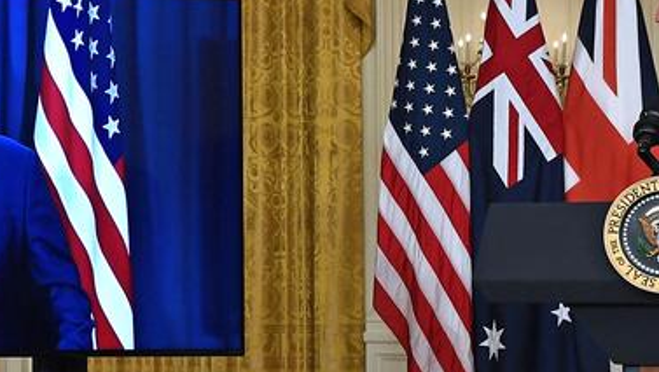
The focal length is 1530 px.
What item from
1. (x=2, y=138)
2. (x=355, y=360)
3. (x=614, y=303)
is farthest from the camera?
(x=355, y=360)

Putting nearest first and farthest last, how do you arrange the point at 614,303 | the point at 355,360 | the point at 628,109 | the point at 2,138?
1. the point at 614,303
2. the point at 2,138
3. the point at 628,109
4. the point at 355,360

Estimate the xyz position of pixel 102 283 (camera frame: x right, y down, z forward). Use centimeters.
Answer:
(-56, 24, 376)

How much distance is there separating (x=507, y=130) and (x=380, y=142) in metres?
2.05

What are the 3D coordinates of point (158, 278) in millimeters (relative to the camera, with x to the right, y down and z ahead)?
(-427, 231, 3812)

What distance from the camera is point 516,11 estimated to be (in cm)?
703

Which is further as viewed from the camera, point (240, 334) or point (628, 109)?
point (628, 109)

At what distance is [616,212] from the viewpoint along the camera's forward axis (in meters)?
2.31

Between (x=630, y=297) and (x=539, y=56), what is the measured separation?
15.5 ft

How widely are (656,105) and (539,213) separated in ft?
0.97

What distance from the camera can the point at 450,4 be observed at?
872 cm

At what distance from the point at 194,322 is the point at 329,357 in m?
5.03

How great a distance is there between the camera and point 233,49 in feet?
12.9

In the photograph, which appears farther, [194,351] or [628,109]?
[628,109]

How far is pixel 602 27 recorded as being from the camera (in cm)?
676

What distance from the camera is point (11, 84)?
3719mm

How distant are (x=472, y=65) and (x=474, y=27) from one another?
0.36 metres

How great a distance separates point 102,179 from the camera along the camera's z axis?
12.4 feet

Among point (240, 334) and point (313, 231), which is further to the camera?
point (313, 231)

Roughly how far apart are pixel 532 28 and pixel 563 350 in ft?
4.82

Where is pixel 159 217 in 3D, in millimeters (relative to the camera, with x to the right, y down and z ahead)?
(-425, 79, 3827)

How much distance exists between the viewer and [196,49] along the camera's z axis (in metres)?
3.91

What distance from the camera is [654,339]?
2.33 metres
